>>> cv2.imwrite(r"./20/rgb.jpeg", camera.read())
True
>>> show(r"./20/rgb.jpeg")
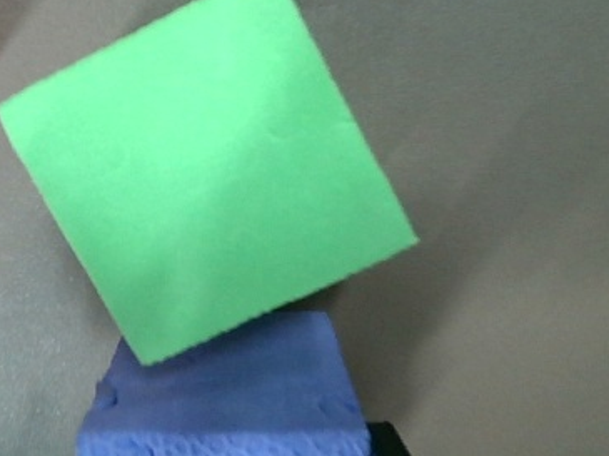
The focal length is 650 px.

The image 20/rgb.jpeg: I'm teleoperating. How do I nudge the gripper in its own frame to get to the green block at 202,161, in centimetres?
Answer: 0.8 cm right, then 7.1 cm up, then 3.5 cm back
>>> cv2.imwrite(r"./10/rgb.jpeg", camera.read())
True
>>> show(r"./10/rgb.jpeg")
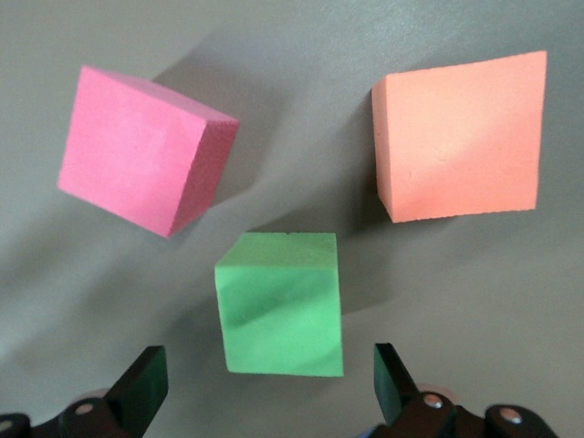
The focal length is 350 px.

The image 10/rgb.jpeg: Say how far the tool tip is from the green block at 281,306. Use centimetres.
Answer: 2.0 cm
